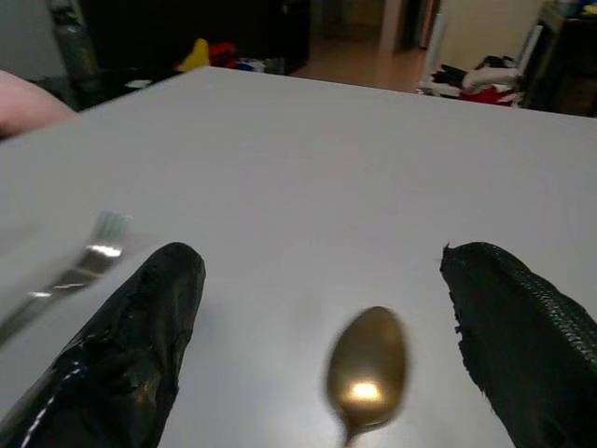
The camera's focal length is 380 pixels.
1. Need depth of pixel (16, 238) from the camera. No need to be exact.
26 cm.
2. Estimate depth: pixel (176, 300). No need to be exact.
8 cm.
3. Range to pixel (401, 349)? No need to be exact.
19 cm.
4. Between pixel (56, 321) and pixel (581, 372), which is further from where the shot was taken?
Pixel (56, 321).
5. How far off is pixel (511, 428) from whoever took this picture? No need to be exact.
8 cm.
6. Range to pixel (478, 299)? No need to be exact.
9 cm.
